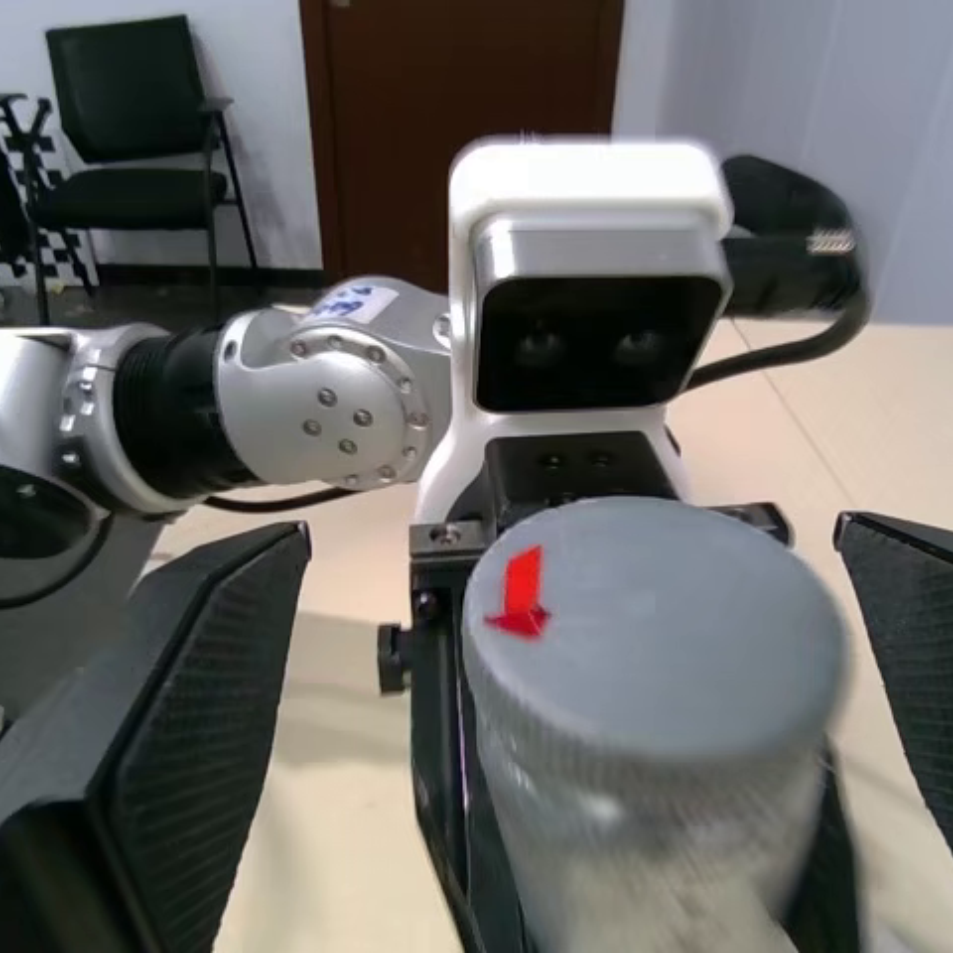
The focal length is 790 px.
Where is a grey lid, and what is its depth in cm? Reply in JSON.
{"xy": [689, 650], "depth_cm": 8.3}
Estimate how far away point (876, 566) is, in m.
0.093
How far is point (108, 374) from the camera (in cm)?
24.1
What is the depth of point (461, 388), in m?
0.161
